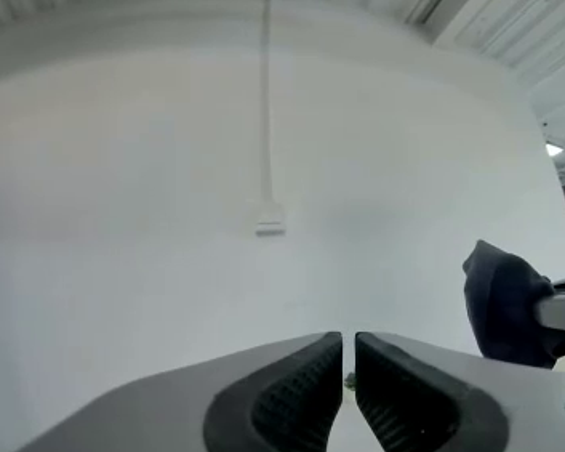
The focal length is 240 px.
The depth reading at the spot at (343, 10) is 998 millimetres.
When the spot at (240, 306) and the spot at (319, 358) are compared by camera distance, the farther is the spot at (240, 306).
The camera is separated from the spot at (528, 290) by 133 millimetres.
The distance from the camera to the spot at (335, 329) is 692 millimetres.
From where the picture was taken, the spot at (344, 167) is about 801 millimetres away.
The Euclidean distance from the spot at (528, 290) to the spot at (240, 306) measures 663 millimetres.
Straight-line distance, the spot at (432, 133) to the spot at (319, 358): 1118 millimetres.
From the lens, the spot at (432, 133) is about 881 millimetres away.
